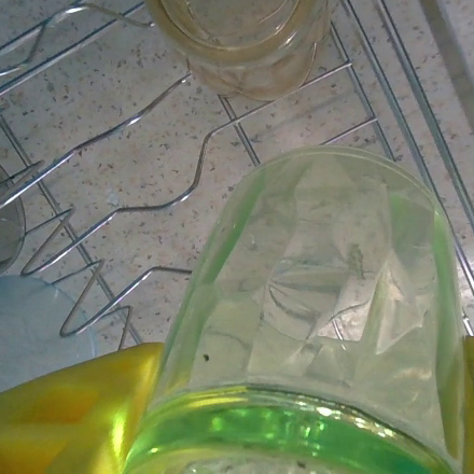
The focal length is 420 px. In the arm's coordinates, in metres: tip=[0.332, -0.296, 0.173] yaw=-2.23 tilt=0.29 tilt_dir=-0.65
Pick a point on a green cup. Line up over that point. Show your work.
Green cup: at (316, 312)
Spot straight below the gripper: (301, 224)
Error right in the picture: about 0.002 m
Error up in the picture: about 0.020 m, after correcting for the viewing angle (in raw pixels, the point is below the landing spot)
Picture right, in the arm's axes = (cos(yaw), sin(yaw)) = (cos(-2.23), sin(-2.23)) = (-0.612, -0.790)
Picture up, in the arm's axes = (-sin(yaw), cos(yaw)) = (0.790, -0.612)
Move = error right * picture right + error up * picture up = 0.002 * (-0.612, -0.790) + 0.020 * (0.790, -0.612) = (0.015, -0.014) m
Goal = tip + move = (0.332, -0.296) + (0.015, -0.014) = (0.347, -0.310) m
Distance to move = sqrt(0.015^2 + (-0.014)^2) = 0.021 m
Lined up already (within 0.02 m)? 0.021 >= 0.02, so no
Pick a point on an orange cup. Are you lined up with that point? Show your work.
Orange cup: at (235, 22)
Spot straight below the gripper: (301, 224)
Error right in the picture: about -0.021 m
Error up in the picture: about 0.085 m
Picture right, in the arm's axes = (cos(yaw), sin(yaw)) = (cos(-2.23), sin(-2.23)) = (-0.612, -0.790)
Picture up, in the arm's axes = (-sin(yaw), cos(yaw)) = (0.790, -0.612)
Move = error right * picture right + error up * picture up = -0.021 * (-0.612, -0.790) + 0.085 * (0.790, -0.612) = (0.080, -0.035) m
Goal = tip + move = (0.332, -0.296) + (0.080, -0.035) = (0.412, -0.331) m
Distance to move = sqrt(0.080^2 + (-0.035)^2) = 0.087 m
Lined up (within 0.02 m)? 0.087 >= 0.02, so no
